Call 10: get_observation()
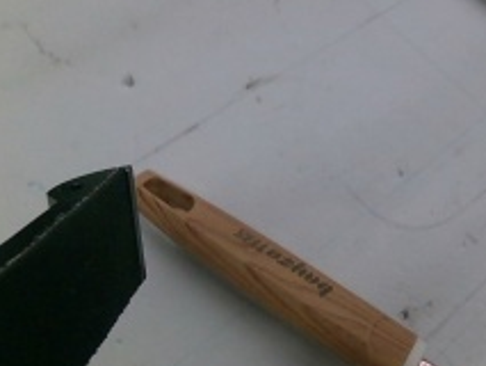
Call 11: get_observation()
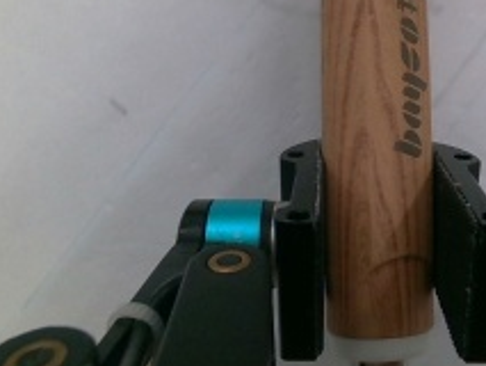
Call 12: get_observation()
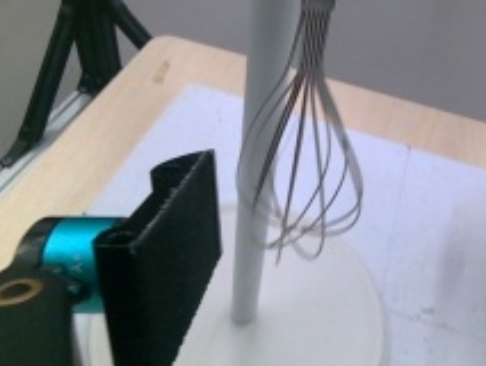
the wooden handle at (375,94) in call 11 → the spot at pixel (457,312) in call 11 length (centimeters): 4
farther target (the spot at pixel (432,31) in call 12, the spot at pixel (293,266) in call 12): spot at pixel (432,31) in call 12
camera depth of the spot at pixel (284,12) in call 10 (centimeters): 24
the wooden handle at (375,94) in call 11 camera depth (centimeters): 8
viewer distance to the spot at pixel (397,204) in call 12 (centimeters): 45
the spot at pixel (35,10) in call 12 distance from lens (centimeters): 177
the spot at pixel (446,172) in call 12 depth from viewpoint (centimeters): 48
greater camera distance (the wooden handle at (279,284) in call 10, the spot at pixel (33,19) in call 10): spot at pixel (33,19) in call 10
